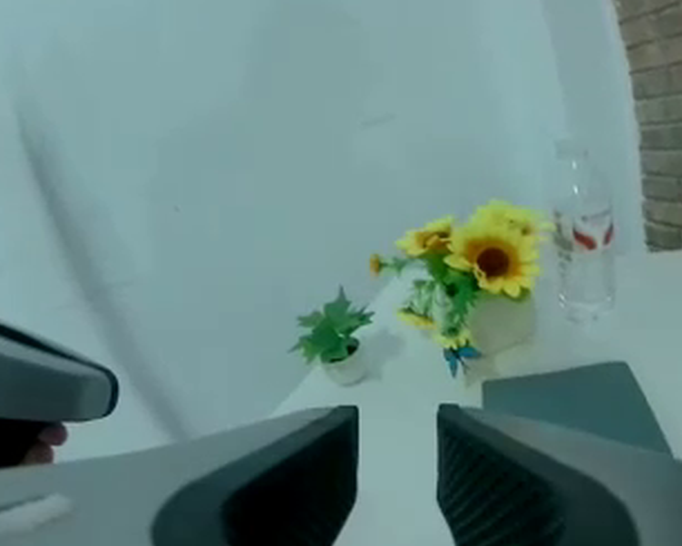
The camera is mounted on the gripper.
The camera is separated from the point at (553,304) by 40.7 centimetres.
The distance from the camera to the plant at (330,330) is 41.0 centimetres.
Comparing the wall at (241,70) with the point at (578,415), the nearer to the camera is the point at (578,415).
